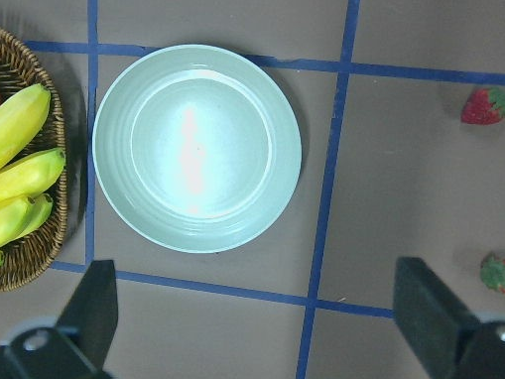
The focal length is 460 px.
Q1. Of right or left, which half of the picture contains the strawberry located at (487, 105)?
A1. Right.

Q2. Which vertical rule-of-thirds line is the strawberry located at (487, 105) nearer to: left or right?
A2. Right.

